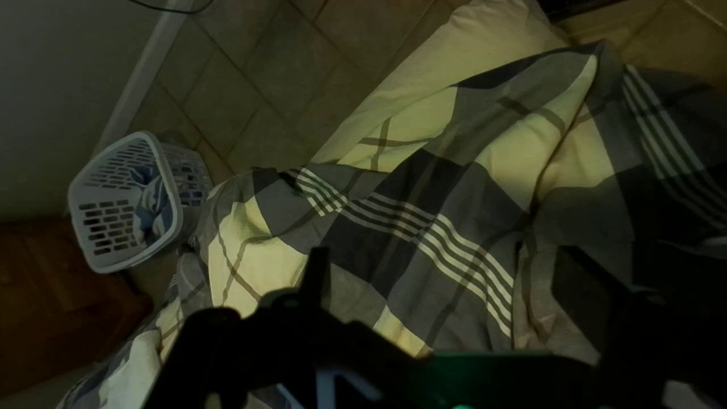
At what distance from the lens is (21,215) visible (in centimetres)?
178.7

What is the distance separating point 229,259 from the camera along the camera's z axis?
0.49 m

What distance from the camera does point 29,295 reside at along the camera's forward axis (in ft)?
5.20

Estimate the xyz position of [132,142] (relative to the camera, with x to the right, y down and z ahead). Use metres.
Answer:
(-0.845, -0.232, 1.509)

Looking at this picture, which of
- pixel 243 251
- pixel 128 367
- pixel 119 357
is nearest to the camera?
pixel 243 251

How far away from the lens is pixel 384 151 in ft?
1.85

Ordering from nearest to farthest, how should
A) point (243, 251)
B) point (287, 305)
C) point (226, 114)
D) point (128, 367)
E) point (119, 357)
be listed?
point (287, 305), point (243, 251), point (128, 367), point (119, 357), point (226, 114)

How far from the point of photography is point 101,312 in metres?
1.72

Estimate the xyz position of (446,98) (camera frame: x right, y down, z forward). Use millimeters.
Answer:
(103, -140, 539)

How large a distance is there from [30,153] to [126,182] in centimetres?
34.7

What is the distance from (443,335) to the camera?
0.34m

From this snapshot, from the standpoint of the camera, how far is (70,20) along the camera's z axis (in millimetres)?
1384

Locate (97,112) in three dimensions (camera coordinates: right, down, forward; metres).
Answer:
(-1.106, -0.389, 1.721)

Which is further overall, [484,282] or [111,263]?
[111,263]

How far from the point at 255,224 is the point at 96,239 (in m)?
1.52

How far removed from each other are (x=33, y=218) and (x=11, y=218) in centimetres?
9.4

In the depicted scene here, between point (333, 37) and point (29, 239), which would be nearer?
point (333, 37)

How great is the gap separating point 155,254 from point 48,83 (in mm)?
712

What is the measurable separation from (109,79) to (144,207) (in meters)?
0.53

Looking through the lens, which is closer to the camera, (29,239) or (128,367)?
(128,367)

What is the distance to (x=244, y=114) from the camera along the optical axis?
5.174ft

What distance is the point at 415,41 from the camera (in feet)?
4.08

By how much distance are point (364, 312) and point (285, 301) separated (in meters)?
0.30
